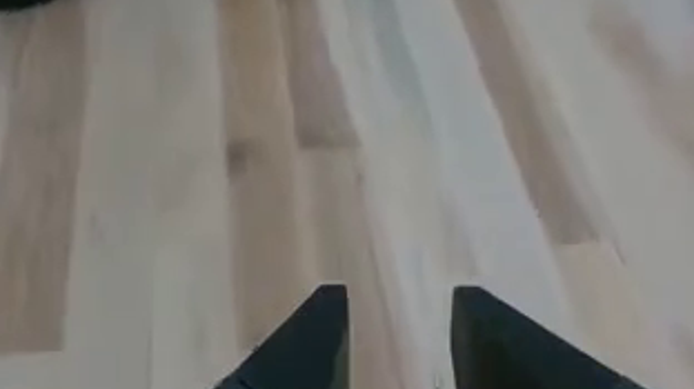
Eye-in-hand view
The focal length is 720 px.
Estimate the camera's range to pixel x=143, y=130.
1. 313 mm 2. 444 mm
2
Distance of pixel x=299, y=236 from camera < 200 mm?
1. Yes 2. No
2
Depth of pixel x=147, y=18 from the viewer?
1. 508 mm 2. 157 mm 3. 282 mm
1
